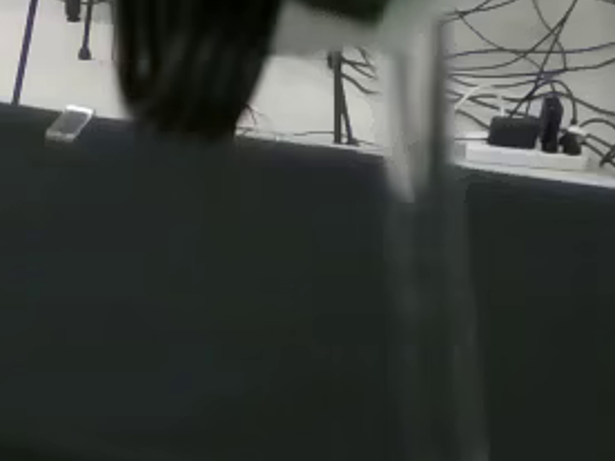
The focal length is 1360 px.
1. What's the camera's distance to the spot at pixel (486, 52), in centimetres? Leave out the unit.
314.7
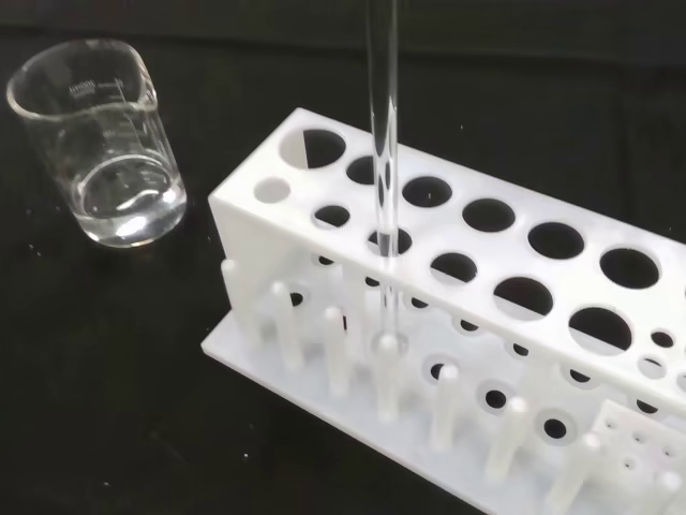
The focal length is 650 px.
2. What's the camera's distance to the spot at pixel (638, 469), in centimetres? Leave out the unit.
27.0
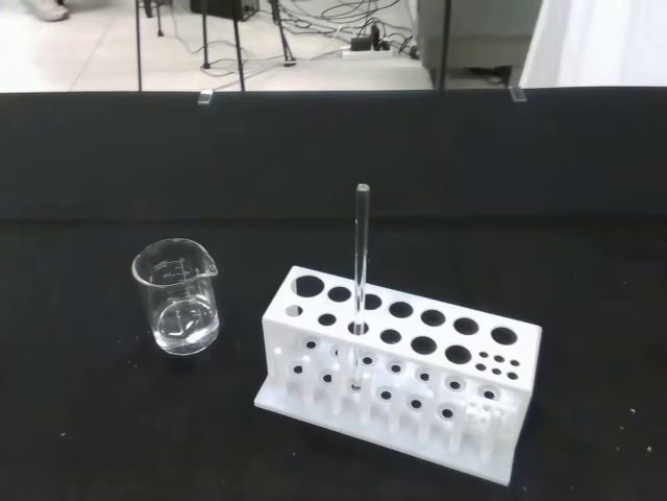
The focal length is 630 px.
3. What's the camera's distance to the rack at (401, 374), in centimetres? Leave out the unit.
56.1
